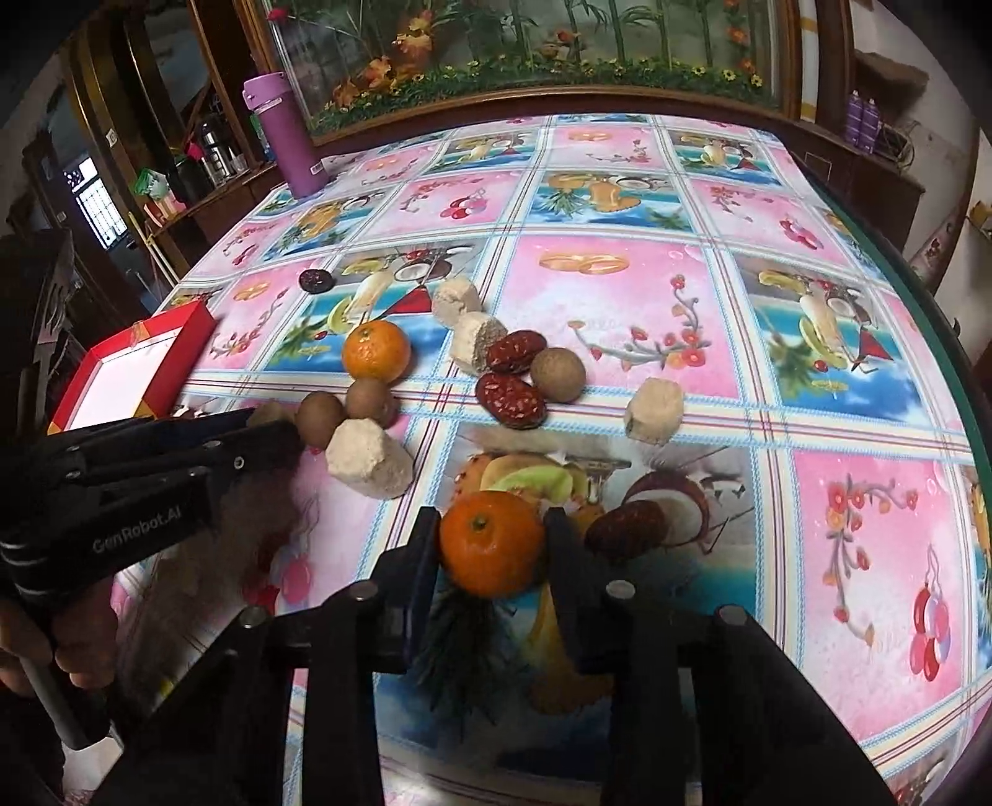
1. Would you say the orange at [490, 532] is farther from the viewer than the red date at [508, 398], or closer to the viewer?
Closer
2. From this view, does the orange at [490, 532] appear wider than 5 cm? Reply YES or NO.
NO
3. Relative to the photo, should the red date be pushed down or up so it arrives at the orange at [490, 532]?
Down
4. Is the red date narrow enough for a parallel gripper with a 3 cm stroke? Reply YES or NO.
YES
